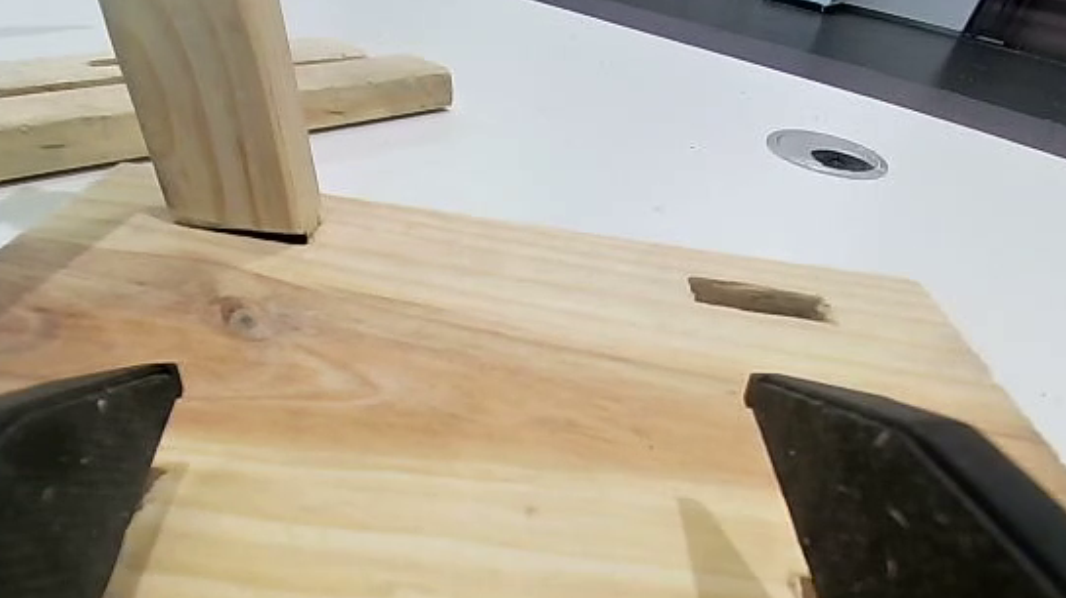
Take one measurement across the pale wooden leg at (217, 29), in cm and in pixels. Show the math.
True size ≈ 4.1 cm
Edge pixels: (118, 52), (280, 15)
Size in pixels = √((280 − 118)² + (52 − 15)²) = 166 px
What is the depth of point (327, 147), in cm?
25.8
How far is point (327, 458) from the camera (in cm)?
11.1
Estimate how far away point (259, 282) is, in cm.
15.2
